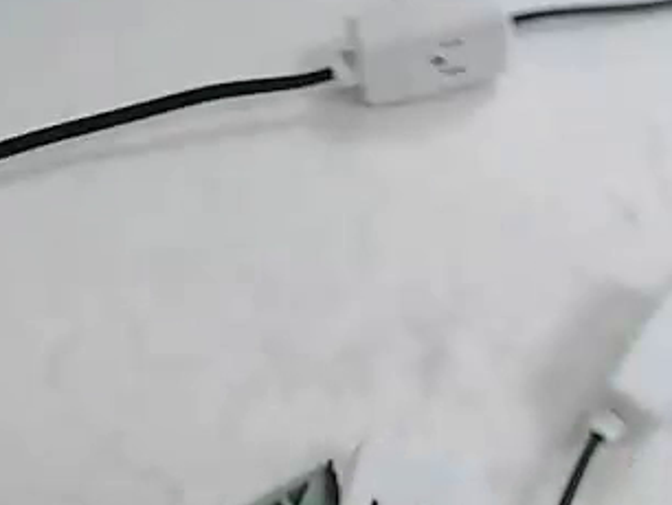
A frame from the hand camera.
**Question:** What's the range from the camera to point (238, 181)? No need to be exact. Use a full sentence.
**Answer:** By my estimate, point (238, 181) is 28 cm from the camera.

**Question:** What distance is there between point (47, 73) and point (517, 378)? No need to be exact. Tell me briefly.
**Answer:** As the crow flies, point (47, 73) to point (517, 378) is 16 cm.

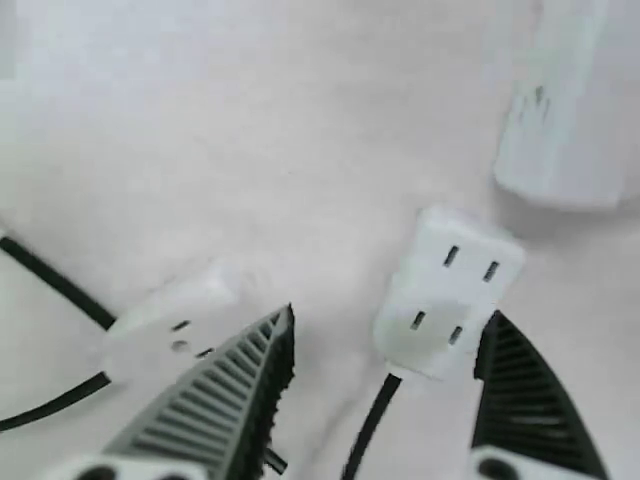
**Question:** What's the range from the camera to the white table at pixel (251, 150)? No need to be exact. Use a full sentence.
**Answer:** By my estimate, the white table at pixel (251, 150) is 12 cm from the camera.

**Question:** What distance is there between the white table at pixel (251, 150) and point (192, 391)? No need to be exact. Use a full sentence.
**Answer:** As the crow flies, the white table at pixel (251, 150) to point (192, 391) is 6 cm.

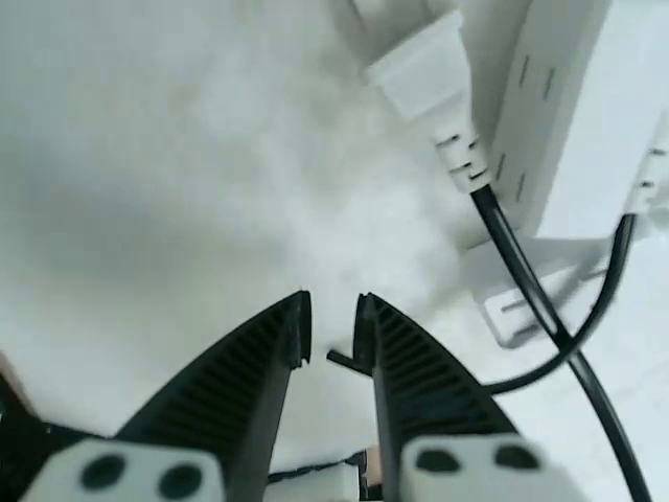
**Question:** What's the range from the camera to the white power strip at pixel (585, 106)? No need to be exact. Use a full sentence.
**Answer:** By my estimate, the white power strip at pixel (585, 106) is 9 cm from the camera.

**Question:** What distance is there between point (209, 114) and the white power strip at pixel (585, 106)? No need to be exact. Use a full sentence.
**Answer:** As the crow flies, point (209, 114) to the white power strip at pixel (585, 106) is 8 cm.

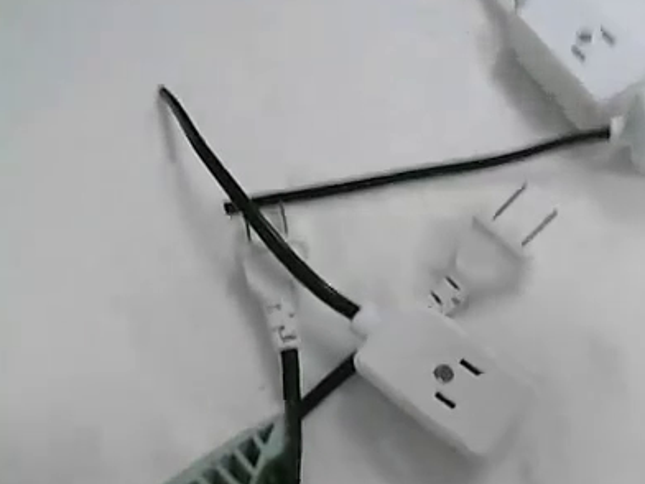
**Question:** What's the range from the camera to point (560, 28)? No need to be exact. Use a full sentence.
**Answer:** By my estimate, point (560, 28) is 23 cm from the camera.

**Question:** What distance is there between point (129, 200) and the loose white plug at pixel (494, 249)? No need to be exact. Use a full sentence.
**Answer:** As the crow flies, point (129, 200) to the loose white plug at pixel (494, 249) is 12 cm.

